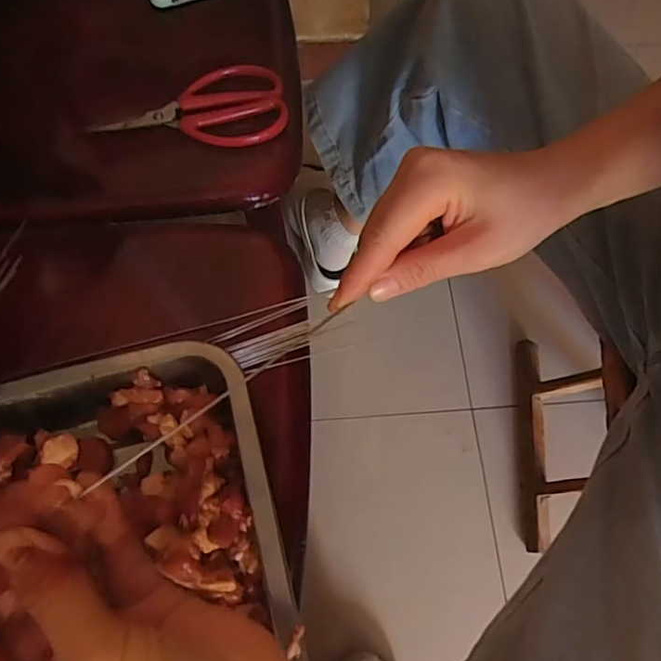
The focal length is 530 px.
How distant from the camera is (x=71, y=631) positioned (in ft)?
0.58

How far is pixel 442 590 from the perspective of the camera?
0.71 metres

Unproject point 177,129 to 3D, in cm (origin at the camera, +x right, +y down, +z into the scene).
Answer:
(-13.9, -18.4, 49.1)

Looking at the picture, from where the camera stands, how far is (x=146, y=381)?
1.165 ft

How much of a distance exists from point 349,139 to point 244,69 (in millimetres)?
253

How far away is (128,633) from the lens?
0.18 meters

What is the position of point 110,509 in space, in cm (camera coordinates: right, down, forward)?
(-8.6, 7.0, 21.2)

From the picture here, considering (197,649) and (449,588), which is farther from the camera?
(449,588)

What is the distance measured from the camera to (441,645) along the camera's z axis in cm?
67.0

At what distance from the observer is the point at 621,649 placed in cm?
28.8

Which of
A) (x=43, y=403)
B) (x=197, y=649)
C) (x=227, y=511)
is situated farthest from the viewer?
(x=43, y=403)

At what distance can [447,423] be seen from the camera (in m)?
0.82

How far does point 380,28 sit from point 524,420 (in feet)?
1.90

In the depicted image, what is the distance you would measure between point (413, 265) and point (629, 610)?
0.24 meters

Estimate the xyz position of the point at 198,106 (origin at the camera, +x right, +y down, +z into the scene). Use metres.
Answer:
(-0.122, -0.207, 0.495)

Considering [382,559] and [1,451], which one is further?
[382,559]

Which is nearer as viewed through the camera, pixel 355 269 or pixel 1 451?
pixel 355 269

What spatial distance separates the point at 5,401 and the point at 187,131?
279 mm

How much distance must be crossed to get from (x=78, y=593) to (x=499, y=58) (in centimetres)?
53.5

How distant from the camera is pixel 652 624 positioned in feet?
0.97

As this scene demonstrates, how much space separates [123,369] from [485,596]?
23.28 inches

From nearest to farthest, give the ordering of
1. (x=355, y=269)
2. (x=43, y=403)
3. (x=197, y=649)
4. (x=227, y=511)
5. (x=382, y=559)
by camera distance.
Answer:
1. (x=197, y=649)
2. (x=355, y=269)
3. (x=227, y=511)
4. (x=43, y=403)
5. (x=382, y=559)

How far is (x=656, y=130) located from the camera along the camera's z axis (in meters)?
0.28
